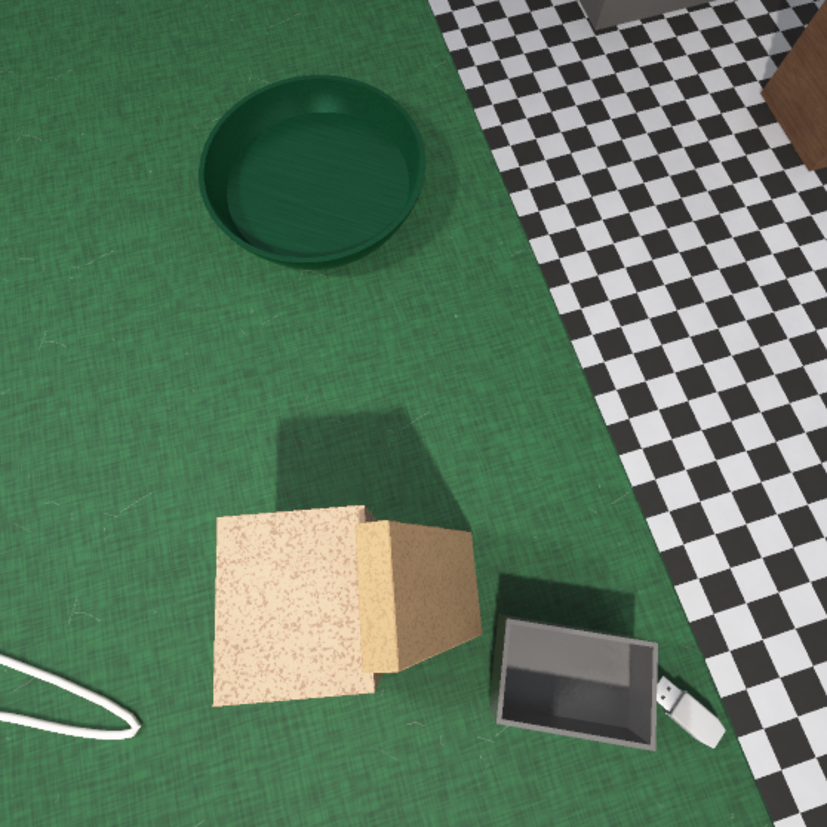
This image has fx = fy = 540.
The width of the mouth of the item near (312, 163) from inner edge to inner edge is 5.6 inches.
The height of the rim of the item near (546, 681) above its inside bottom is 1.1 inches.
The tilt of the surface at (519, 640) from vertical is 90 deg.
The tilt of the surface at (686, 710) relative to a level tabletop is 1 deg.
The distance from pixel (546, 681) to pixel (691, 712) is 2.8 inches.
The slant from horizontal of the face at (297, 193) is 0 deg.
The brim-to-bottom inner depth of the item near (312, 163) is 0.8 inches.
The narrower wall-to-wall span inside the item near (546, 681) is 1.7 inches.
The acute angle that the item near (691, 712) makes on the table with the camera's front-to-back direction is 46 deg.
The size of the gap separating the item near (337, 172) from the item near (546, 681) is 8.9 inches.
